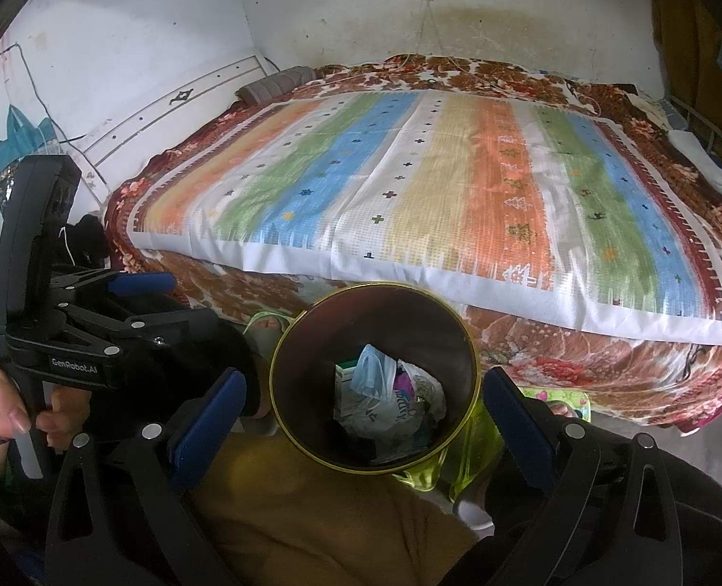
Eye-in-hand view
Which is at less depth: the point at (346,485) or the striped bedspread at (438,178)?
the point at (346,485)
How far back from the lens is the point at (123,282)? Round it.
about 7 inches
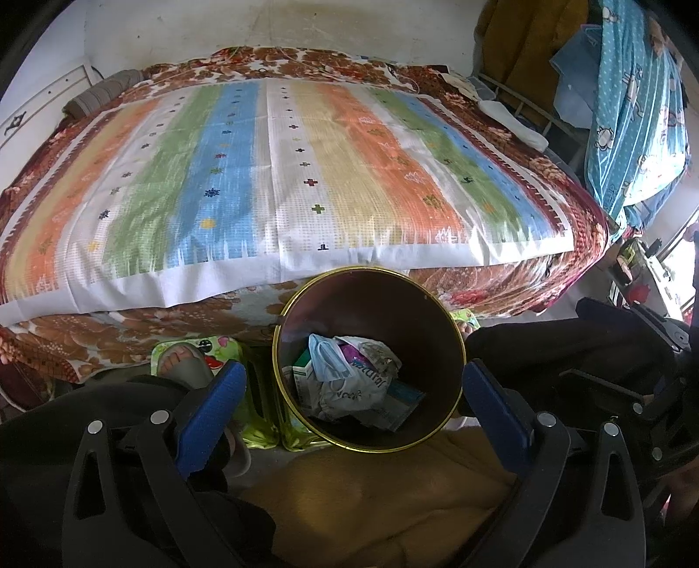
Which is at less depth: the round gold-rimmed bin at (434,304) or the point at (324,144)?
the round gold-rimmed bin at (434,304)
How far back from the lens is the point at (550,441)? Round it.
about 2 inches
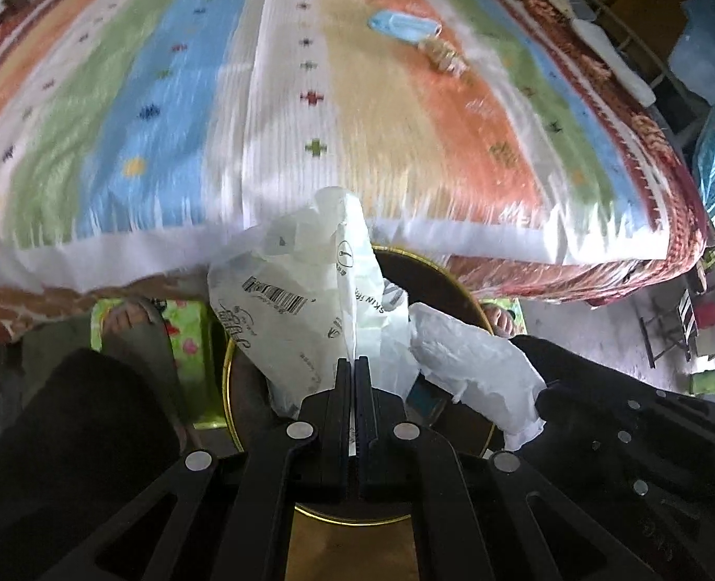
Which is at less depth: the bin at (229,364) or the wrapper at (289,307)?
the wrapper
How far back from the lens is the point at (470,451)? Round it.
about 10 inches
